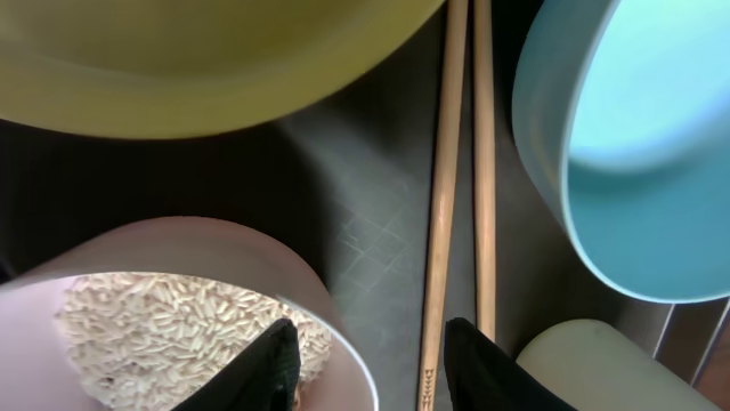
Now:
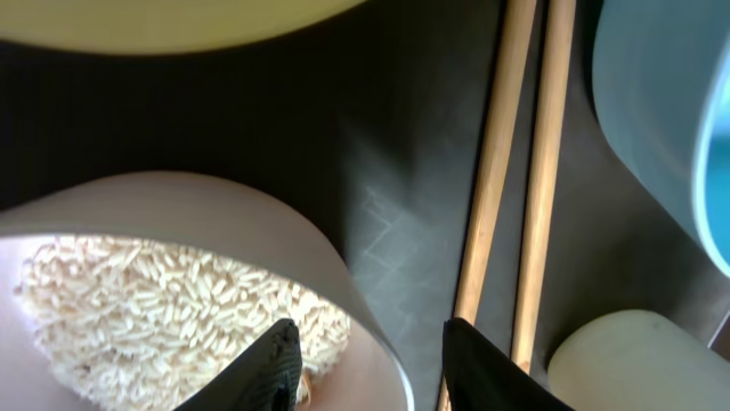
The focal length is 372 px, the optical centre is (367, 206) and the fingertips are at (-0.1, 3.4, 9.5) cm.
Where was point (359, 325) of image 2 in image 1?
[339, 338]
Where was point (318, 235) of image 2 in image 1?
[302, 263]
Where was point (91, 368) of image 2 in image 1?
[115, 379]
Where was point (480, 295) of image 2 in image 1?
[443, 308]
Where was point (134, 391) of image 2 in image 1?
[150, 398]
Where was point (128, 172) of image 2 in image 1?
[147, 219]
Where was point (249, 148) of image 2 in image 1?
[243, 197]
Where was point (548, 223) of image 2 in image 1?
[493, 246]
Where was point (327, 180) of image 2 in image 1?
[308, 220]
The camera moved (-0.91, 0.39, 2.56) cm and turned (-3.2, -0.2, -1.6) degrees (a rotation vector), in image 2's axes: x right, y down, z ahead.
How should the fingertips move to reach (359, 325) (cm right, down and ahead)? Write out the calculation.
Same point in image 1: (339, 338)
Lens distortion: small
Corrected for the turn = (339, 338) rotated by (3.2, 0.2, 1.6) degrees = (337, 314)
Parallax in x = 337 - 359 = -22 px
Pixels from centre = 337 - 367 = -30 px
Depth = (focal length × move right - pixels from centre × move ahead) / parallax = (372 × (-0.91) - (-30) × 2.56) / (-22) = (-338.52 - (-76.8)) / (-22) = -261.72 / (-22) = 11.9 cm
Right of the camera = (x - centre x) × depth / focal length = (359 - 367) × 11.9 / 372 = -0.3 cm
Down from the camera = (y - centre y) × depth / focal length = (325 - 206) × 11.9 / 372 = 3.8 cm
From the fingertips = (right, down, depth) - fingertips = (-0.3, 3.8, 11.9) - (-0.1, 3.4, 9.5) = (-0.2, 0.4, 2.4) cm
Between the fingers? no
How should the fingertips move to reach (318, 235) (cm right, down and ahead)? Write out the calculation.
Same point in image 1: (302, 263)
Lens distortion: small, but there's too little parallax to triangulate reliably
Depth by eye ≈ 10.5 cm
Right of the camera = (x - centre x) × depth / focal length = (318 - 367) × 10.5 / 372 = -1.4 cm
Down from the camera = (y - centre y) × depth / focal length = (235 - 206) × 10.5 / 372 = 0.8 cm
From the fingertips = (right, down, depth) - fingertips = (-1.4, 0.8, 10.5) - (-0.1, 3.4, 9.5) = (-1.3, -2.6, 1.0) cm
Between the fingers? no
